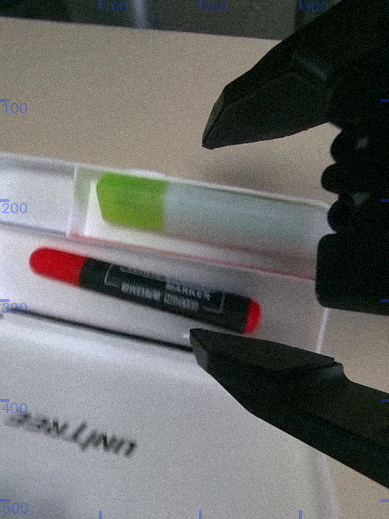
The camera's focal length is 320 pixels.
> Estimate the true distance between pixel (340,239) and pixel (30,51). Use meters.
Approx. 0.196 meters
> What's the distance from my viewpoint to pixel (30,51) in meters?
Approx. 0.173 meters
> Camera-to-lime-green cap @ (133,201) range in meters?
Approx. 0.156 meters
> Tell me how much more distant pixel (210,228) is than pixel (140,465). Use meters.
Approx. 0.044 meters
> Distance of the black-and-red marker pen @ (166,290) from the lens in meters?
Approx. 0.158 meters
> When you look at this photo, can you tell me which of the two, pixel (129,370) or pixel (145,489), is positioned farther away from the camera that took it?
Pixel (129,370)
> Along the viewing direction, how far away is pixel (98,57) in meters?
Approx. 0.167 meters
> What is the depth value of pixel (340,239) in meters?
Approx. 0.061 meters
